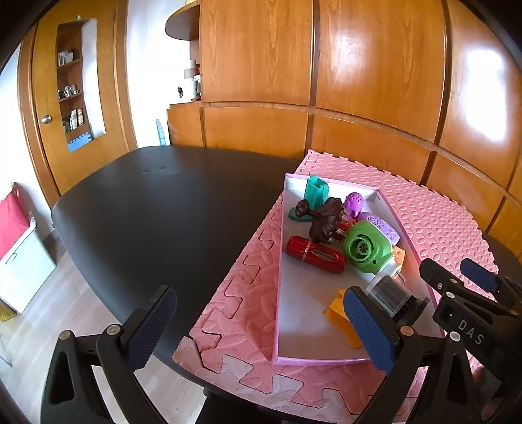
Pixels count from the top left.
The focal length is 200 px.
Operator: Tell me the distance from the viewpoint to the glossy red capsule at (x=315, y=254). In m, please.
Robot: 0.213 meters
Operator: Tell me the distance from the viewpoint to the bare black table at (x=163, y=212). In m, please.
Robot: 0.353 meters
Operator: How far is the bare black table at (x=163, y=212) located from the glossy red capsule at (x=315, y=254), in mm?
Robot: 287 millimeters
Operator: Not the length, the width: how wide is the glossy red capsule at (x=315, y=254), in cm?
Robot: 2.5 centimeters
